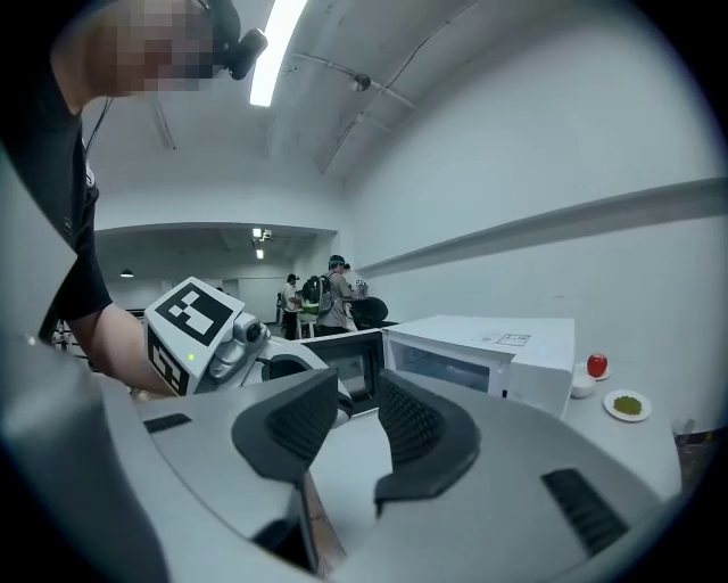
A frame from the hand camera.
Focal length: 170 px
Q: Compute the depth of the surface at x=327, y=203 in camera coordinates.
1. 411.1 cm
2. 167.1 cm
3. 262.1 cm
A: 3. 262.1 cm
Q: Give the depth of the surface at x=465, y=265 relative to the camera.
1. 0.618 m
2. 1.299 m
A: 2. 1.299 m
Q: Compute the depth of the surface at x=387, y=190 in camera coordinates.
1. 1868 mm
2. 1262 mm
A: 1. 1868 mm
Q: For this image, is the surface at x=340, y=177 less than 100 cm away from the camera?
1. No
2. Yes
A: 1. No
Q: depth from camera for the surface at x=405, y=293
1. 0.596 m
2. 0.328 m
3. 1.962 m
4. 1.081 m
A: 3. 1.962 m
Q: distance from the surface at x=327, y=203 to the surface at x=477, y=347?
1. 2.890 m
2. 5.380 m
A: 1. 2.890 m
